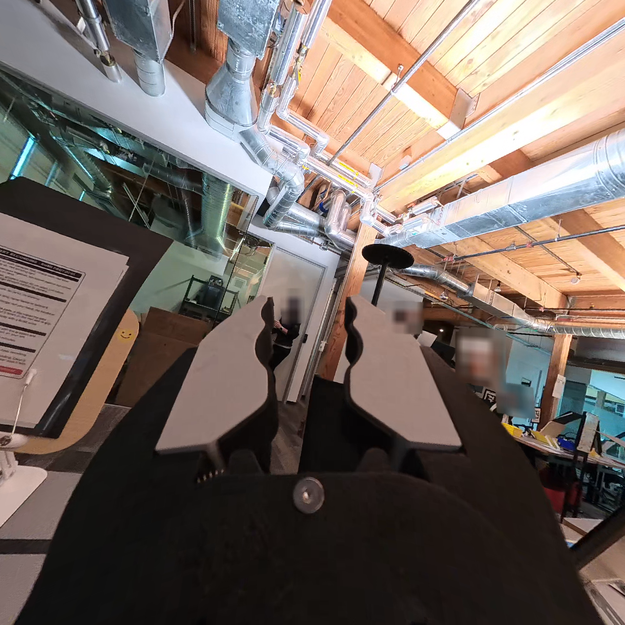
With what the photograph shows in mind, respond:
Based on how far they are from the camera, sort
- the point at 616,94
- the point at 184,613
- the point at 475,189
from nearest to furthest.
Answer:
1. the point at 184,613
2. the point at 616,94
3. the point at 475,189

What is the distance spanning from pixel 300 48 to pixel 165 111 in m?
1.399

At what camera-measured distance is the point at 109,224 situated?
54.7 centimetres

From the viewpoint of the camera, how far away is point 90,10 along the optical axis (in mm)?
1741

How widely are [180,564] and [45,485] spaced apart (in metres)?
0.662

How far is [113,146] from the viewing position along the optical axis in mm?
3487

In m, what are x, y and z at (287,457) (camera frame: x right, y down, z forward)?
(-0.234, 1.349, 2.433)

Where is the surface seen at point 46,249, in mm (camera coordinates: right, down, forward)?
(-432, -102, 426)

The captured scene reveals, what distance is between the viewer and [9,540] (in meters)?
0.354

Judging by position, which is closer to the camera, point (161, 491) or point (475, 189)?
point (161, 491)

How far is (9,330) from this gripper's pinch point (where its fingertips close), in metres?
0.498

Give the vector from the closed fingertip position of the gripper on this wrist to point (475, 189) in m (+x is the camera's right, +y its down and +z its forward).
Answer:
(1.947, -1.457, 2.980)

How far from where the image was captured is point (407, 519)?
47 mm

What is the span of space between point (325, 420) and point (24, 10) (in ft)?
12.301

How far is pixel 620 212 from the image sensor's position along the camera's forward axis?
287.0 centimetres

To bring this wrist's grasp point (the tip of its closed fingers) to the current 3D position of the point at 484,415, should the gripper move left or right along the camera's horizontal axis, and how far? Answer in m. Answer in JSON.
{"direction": "right", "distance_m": 0.046}

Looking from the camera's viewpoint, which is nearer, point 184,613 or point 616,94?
point 184,613

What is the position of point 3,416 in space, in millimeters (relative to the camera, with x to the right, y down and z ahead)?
(-412, 139, 349)

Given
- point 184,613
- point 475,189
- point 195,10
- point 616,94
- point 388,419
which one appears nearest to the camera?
point 184,613

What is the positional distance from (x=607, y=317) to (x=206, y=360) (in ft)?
21.095

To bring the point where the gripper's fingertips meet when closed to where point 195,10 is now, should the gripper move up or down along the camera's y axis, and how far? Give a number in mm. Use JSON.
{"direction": "up", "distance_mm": 2558}

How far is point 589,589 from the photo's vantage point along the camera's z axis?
55.7 centimetres

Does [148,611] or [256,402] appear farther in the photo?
[256,402]

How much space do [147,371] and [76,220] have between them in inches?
93.50

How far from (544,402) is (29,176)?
9807 millimetres

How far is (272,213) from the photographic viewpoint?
3286 mm

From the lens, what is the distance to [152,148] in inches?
124.34
